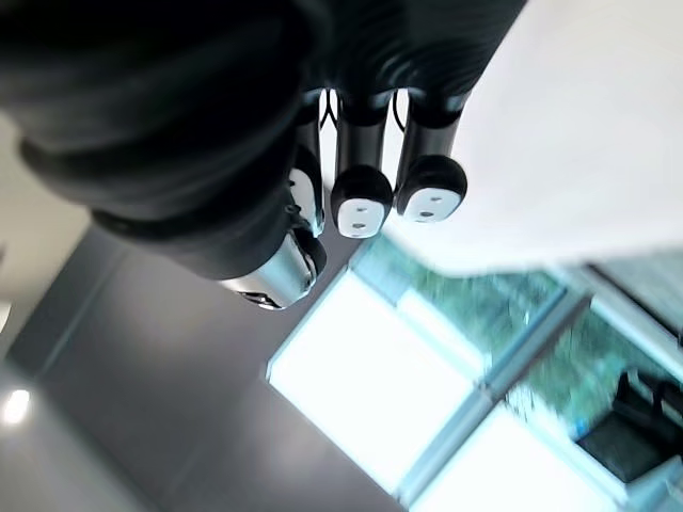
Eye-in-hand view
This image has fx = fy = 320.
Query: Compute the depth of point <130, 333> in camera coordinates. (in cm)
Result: 181.4
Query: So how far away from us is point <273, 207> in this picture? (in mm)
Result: 75
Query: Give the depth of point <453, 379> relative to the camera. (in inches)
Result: 65.1
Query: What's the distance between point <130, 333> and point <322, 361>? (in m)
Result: 1.093
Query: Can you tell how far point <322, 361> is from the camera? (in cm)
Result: 176.5
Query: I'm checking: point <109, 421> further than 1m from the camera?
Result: Yes.
